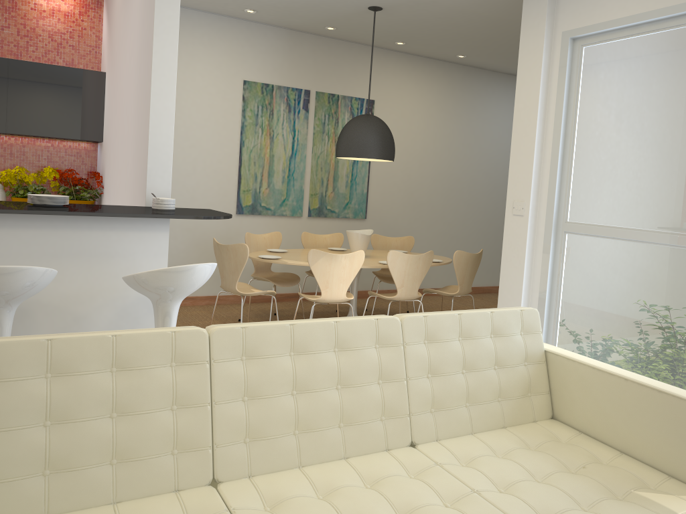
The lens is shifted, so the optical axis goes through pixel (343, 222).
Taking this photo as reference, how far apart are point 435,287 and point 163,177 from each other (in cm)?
514

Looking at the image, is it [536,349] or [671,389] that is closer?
[671,389]

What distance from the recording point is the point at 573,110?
4.47 metres

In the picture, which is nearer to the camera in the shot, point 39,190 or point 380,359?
point 380,359

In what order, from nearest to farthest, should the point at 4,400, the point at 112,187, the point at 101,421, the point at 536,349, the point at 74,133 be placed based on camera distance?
the point at 4,400
the point at 101,421
the point at 536,349
the point at 112,187
the point at 74,133

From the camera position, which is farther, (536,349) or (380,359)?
(536,349)

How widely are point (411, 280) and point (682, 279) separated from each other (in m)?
2.20

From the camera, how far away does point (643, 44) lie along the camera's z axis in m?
4.00

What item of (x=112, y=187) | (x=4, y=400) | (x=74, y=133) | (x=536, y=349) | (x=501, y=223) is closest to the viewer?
(x=4, y=400)

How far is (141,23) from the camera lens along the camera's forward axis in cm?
411

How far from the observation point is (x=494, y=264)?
8.73 metres

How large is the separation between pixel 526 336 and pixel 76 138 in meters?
4.56

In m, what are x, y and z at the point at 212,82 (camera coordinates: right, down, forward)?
(-1.43, -1.52, 6.46)

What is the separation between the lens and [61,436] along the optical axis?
172cm

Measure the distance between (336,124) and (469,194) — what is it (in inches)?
91.7

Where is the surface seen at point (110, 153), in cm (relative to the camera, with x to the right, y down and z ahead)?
(-205, -60, 523)

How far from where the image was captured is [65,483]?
1.70 meters

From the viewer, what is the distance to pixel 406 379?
233 cm

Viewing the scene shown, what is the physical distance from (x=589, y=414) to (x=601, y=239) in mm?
2021

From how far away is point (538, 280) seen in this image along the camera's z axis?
183 inches

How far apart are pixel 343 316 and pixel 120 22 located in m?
3.65

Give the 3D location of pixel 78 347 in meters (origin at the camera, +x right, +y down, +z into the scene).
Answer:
(-0.80, 0.38, 1.79)

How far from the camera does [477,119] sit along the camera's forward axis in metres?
8.33
